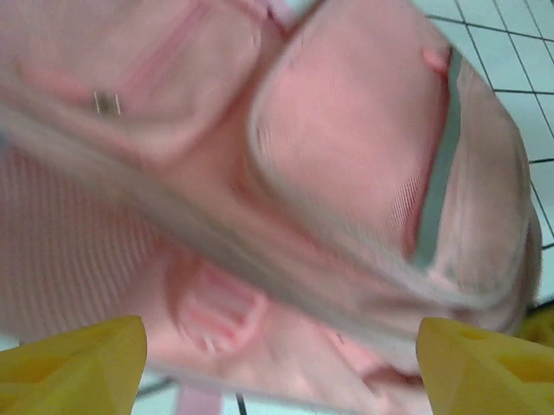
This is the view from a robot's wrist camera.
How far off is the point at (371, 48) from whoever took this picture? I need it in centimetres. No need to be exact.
Somewhere near 21 centimetres.
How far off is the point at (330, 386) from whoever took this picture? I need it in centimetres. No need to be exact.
Somewhere near 16 centimetres.
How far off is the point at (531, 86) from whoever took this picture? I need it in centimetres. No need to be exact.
Somewhere near 48 centimetres.
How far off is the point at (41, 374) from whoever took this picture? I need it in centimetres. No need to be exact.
Somewhere near 7 centimetres.
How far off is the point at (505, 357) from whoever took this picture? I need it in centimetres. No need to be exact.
Somewhere near 7 centimetres.
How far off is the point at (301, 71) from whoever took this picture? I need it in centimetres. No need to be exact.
Somewhere near 18 centimetres.
